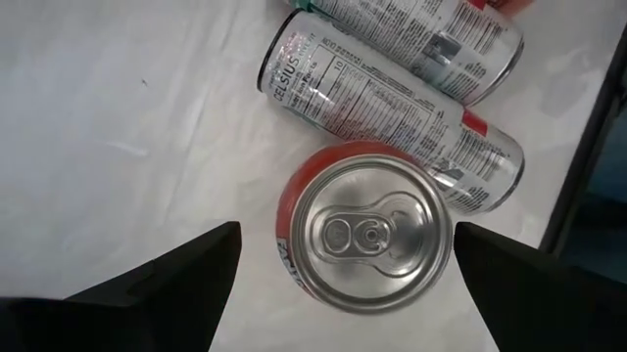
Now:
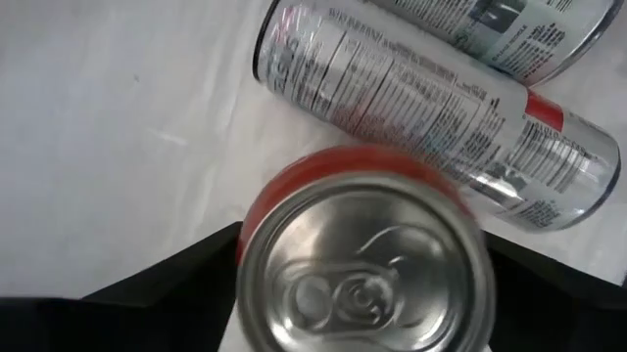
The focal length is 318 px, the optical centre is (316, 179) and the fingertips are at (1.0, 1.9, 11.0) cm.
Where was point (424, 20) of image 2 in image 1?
[390, 52]
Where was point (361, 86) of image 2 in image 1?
[344, 97]
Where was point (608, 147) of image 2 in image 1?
[515, 149]
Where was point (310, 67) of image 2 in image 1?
[306, 81]
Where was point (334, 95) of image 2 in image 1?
[323, 103]
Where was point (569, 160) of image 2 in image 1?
[491, 157]
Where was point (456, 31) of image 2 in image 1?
[412, 62]
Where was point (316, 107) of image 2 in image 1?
[308, 112]
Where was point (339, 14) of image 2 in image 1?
[330, 42]
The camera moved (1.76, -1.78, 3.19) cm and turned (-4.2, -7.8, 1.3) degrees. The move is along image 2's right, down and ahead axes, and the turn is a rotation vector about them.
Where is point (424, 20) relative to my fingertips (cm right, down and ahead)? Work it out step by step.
Same point in image 1: (390, 52)
Lens distortion: small, but the shift is too small to rely on once the turn is undone
Depth by eye ≈ 12.6 cm
Right of the camera = (x - centre x) × depth / focal length = (424 - 316) × 12.6 / 318 = 4.3 cm
Down from the camera = (y - centre y) × depth / focal length = (20 - 179) × 12.6 / 318 = -6.3 cm
From the fingertips = (right, down, depth) - fingertips = (4.3, -6.3, 12.6) - (1.0, 1.9, 11.0) = (3.3, -8.2, 1.6) cm
Would the fingertips close on that exact spot? no
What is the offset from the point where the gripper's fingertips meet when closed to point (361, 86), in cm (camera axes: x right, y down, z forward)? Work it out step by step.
Same point in image 1: (344, 97)
Lens distortion: small
With the camera's turn undone = (344, 97) rotated by (4.2, 7.8, -1.3) degrees = (387, 68)
Disparity in x = 387 - 361 = 26 px
Pixels from centre = 387 - 316 = 71 px
Depth = (focal length × move right - pixels from centre × move ahead) / disparity = (318 × 1.76 - 71 × 3.19) / 26 = (559.68 - 226.49) / 26 = 333.19 / 26 = 12.8 cm
Right of the camera = (x - centre x) × depth / focal length = (361 - 316) × 12.8 / 318 = 1.8 cm
Down from the camera = (y - centre y) × depth / focal length = (86 - 179) × 12.8 / 318 = -3.7 cm
From the fingertips = (right, down, depth) - fingertips = (1.8, -3.7, 12.8) - (1.0, 1.9, 11.0) = (0.8, -5.6, 1.8) cm
Would the fingertips close on that exact spot? no
